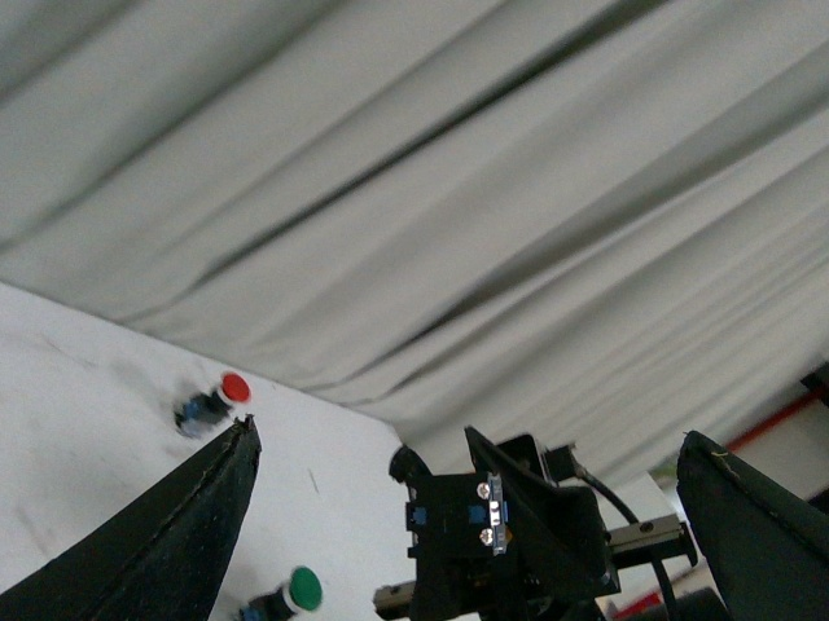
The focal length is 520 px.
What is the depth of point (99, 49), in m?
0.330
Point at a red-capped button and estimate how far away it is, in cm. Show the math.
Location: (220, 400)
Endpoints: (179, 429), (245, 381)
Size in the image = √((245 - 179)² + (429 - 381)²) = 82 px
Physical size ≈ 8.2 cm
Distance = focal length · physical size / size in the image = 520 · 8.2 / 82 = 52.0 cm
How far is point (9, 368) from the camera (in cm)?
41.7
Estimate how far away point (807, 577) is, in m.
0.071
